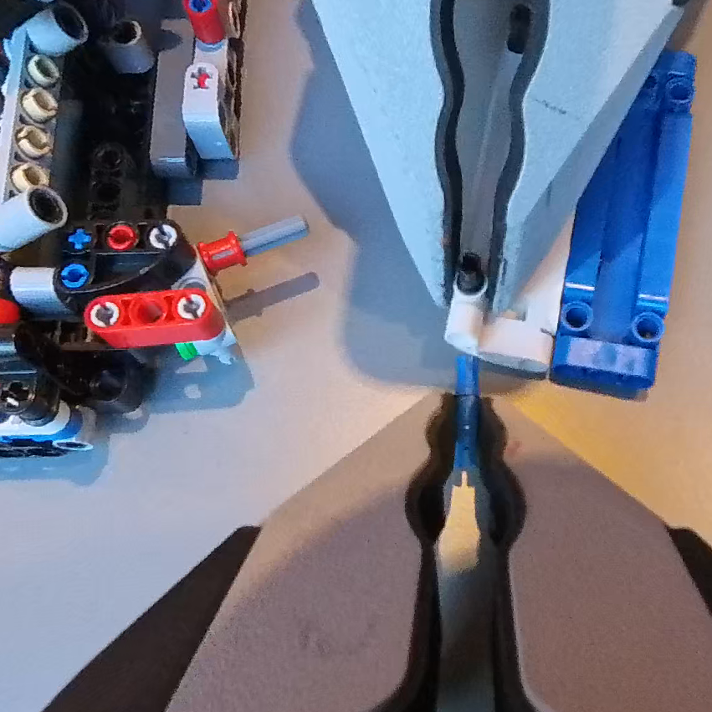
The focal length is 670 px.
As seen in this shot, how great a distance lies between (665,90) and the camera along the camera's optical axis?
167 millimetres

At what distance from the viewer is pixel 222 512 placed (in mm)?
151

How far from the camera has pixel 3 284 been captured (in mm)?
147

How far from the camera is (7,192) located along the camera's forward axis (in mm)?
142

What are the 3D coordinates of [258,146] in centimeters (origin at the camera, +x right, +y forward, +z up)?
(-2.1, 18.6, 4.9)

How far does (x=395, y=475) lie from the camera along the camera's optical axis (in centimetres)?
10.4

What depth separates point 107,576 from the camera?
5.84 inches

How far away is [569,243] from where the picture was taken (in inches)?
6.18

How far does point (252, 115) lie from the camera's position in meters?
0.190

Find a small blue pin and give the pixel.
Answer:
(465, 388)
